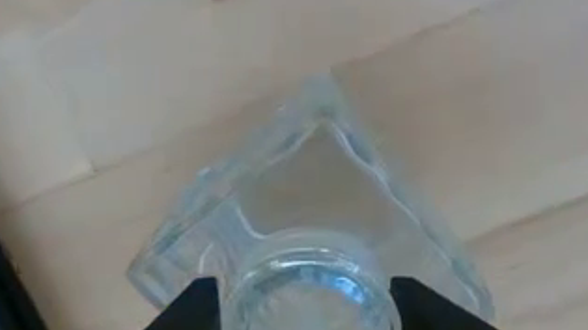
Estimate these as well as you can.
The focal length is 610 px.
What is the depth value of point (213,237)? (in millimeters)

183

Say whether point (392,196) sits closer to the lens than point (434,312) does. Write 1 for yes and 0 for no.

0

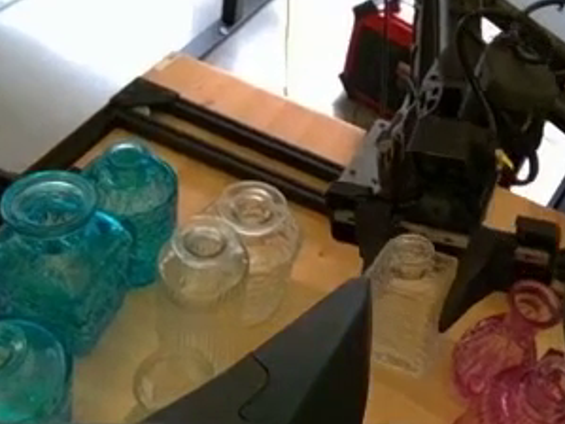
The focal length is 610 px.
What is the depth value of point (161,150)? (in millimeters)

775

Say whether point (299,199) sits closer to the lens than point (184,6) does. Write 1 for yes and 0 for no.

1

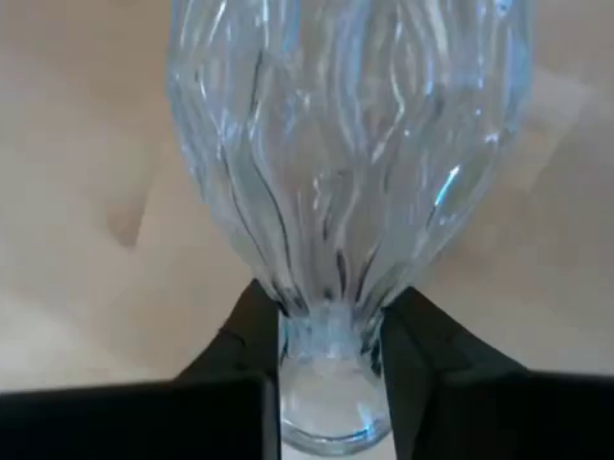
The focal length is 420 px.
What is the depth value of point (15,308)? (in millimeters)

169

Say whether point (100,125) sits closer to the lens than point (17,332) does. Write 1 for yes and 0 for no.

1

